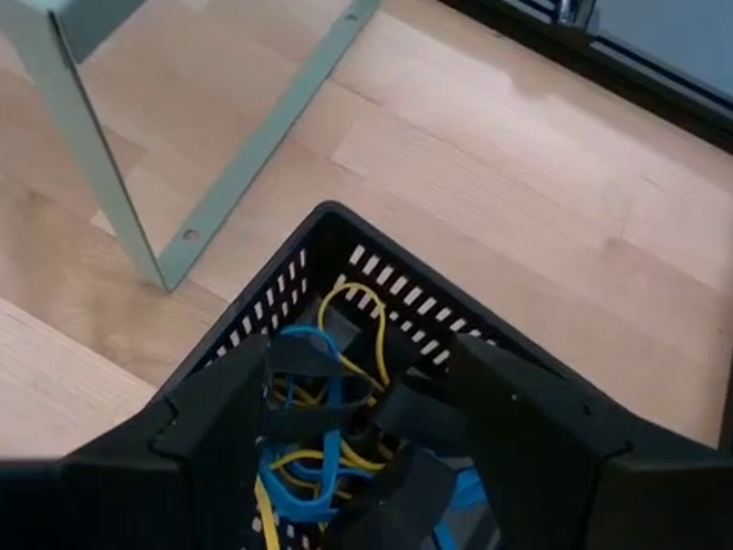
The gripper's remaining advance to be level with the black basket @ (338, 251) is 4 in.
